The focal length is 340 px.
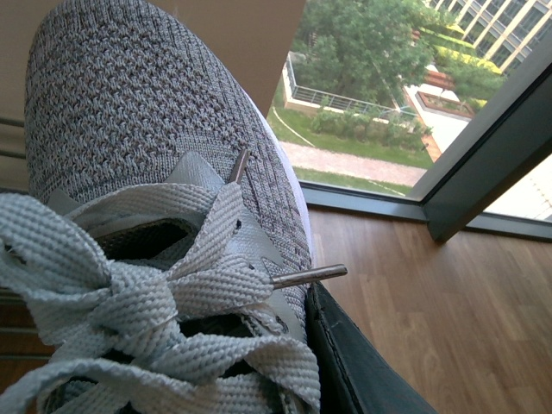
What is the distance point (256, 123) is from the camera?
11.5 centimetres

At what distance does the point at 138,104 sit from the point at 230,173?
1.42 inches

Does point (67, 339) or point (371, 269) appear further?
point (371, 269)

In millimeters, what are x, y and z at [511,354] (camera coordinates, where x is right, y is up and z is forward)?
(631, -387, 914)

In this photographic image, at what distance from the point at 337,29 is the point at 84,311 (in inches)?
27.84

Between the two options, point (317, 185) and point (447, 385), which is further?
point (317, 185)

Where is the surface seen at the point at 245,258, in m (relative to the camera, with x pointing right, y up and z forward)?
(-0.007, -0.011, 0.077)

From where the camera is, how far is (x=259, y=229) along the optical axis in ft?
0.290

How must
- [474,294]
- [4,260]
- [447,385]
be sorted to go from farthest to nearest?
[474,294]
[447,385]
[4,260]

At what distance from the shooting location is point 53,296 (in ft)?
0.199

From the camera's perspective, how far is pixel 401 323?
0.858 meters

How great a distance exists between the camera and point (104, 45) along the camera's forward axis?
0.370ft

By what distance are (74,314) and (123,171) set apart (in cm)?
4.1

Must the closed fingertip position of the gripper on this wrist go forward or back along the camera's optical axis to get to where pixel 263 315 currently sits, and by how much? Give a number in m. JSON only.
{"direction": "back", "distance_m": 0.030}

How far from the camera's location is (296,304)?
3.13 inches

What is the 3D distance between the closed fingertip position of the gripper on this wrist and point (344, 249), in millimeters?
871

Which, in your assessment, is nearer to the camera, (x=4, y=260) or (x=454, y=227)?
(x=4, y=260)

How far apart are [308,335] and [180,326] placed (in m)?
0.030

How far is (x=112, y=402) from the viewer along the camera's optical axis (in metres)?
0.061

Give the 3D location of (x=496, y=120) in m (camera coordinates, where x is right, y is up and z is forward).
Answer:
(0.567, 0.234, 0.877)

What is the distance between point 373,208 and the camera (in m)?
1.068

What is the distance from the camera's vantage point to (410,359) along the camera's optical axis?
804 millimetres

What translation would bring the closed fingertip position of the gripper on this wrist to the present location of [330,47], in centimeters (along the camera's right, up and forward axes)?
(10.1, 35.0, 58.1)

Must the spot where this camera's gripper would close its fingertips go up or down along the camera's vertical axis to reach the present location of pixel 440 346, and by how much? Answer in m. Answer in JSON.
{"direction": "down", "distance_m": 0.317}

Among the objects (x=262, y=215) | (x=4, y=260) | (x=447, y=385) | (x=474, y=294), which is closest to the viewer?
(x=4, y=260)

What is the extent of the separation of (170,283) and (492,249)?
137.0cm
